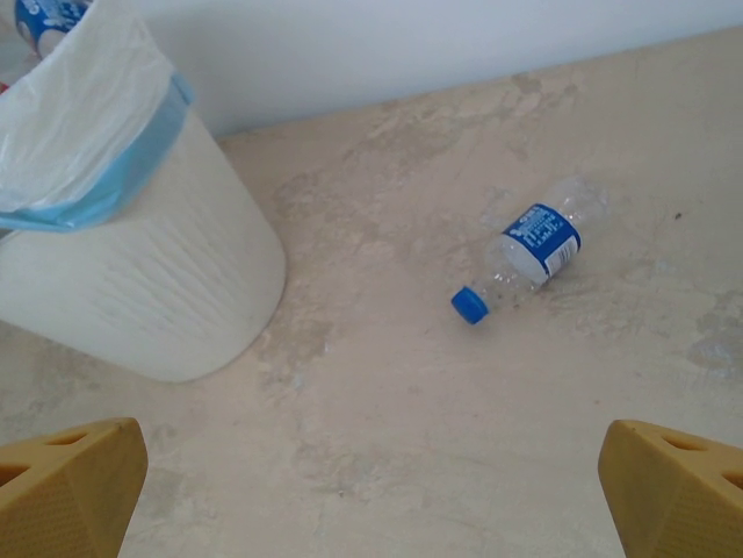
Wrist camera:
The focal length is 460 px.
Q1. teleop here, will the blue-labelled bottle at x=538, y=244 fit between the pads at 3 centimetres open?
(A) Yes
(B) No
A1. (B)

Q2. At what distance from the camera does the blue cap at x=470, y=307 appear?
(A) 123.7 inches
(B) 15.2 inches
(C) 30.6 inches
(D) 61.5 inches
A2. (B)

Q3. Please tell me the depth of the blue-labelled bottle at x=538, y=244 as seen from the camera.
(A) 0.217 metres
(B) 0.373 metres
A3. (B)

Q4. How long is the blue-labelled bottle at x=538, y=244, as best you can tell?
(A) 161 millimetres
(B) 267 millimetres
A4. (A)

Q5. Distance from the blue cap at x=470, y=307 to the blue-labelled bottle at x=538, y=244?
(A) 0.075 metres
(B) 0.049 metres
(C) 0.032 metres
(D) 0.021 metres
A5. (A)

